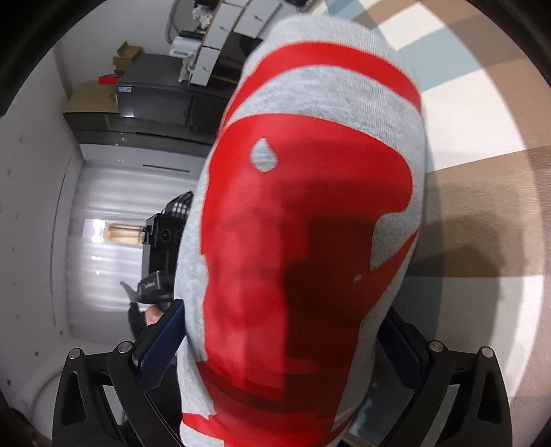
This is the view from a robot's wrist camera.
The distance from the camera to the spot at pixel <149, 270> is 9 inches.
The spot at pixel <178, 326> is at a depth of 4 inches.
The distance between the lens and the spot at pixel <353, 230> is 3 inches.
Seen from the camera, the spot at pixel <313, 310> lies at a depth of 3 inches.
